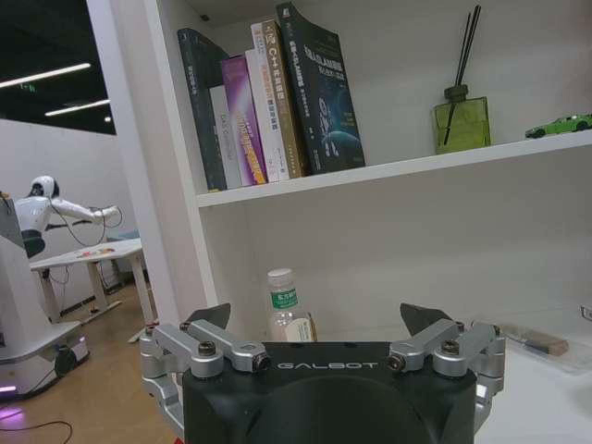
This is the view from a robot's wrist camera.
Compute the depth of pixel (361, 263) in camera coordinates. About 0.773 metres.
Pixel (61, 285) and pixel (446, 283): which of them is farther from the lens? That's pixel (61, 285).
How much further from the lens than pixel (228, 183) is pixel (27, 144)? My estimate is 3.391 metres.
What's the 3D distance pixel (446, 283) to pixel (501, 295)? approx 0.113 metres
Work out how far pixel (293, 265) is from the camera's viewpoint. Approximately 0.792 metres.
